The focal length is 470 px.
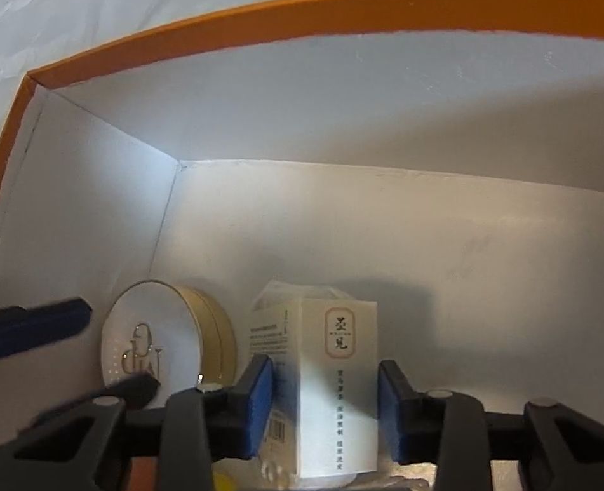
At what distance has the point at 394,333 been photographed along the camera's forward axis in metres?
0.190

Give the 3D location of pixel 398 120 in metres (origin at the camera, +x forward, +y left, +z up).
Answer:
(0.155, -0.032, 0.042)

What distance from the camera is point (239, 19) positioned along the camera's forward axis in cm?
11.7

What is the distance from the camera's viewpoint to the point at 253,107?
6.84 inches

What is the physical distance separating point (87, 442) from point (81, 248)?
0.578 feet

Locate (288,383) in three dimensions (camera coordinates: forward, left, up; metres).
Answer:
(0.122, 0.004, -0.036)

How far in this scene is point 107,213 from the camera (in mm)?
236

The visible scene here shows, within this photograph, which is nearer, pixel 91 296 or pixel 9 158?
pixel 9 158

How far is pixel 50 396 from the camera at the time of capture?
0.212 metres

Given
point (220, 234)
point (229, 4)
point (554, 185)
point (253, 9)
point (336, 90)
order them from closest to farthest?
point (253, 9)
point (336, 90)
point (554, 185)
point (220, 234)
point (229, 4)

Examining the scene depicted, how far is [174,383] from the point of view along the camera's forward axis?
7.99 inches

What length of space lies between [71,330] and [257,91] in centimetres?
11.7

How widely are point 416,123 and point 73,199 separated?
0.544 feet

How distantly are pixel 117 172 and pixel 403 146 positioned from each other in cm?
14.9

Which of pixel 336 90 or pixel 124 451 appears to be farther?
pixel 336 90

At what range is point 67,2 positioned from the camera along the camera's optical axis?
17.62 inches

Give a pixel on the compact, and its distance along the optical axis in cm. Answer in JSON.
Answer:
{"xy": [162, 338], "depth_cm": 21.2}

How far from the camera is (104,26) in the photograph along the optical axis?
0.376 m

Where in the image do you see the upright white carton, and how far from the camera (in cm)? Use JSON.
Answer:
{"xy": [334, 376], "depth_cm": 12.2}
